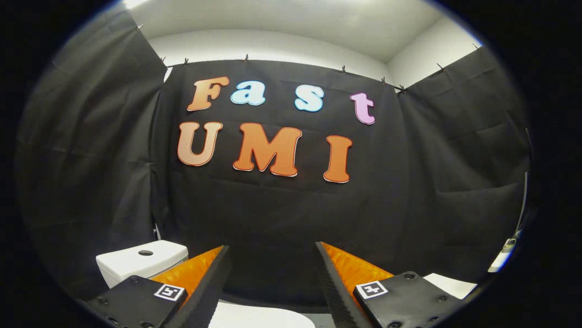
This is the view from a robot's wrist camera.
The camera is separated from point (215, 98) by 1.089 m.
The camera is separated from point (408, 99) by 1.082 m.
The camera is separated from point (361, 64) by 1.909 m.
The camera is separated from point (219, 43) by 1.537 m.
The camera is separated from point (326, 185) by 1.003 m.
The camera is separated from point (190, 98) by 1.092 m.
